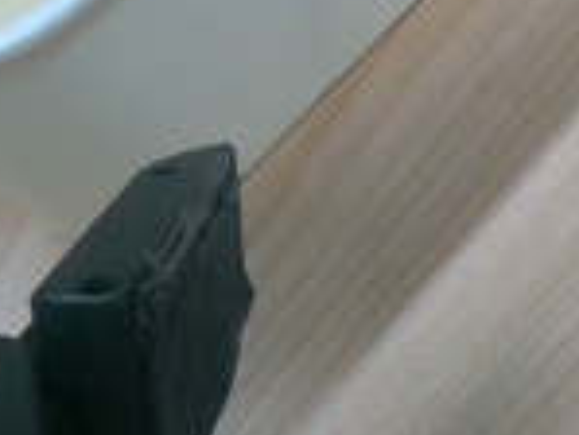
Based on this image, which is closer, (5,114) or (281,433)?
(5,114)

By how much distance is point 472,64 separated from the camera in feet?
0.576

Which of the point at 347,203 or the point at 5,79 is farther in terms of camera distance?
the point at 347,203

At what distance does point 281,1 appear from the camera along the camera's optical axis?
5.33 inches

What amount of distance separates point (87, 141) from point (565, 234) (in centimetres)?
8.9

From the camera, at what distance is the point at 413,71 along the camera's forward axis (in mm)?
177

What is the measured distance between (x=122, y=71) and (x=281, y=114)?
5.2cm

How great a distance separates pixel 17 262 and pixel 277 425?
62 mm

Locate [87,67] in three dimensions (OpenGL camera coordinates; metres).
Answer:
(-0.025, 0.019, -0.111)

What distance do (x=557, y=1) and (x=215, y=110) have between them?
8.4 cm

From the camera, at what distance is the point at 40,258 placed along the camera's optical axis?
176mm

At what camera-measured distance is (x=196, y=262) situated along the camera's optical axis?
8.8 centimetres

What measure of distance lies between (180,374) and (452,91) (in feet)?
0.358

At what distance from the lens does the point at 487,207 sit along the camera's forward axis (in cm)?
16.3

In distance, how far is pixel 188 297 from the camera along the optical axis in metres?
0.085

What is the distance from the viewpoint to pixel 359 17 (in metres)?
0.162

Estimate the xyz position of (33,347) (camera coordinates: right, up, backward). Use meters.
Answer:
(-0.022, -0.011, -0.078)

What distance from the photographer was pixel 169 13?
11.5 cm

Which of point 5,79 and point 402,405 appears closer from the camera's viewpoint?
point 5,79

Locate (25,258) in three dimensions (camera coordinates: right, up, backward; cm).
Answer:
(-5.1, -0.8, -17.7)
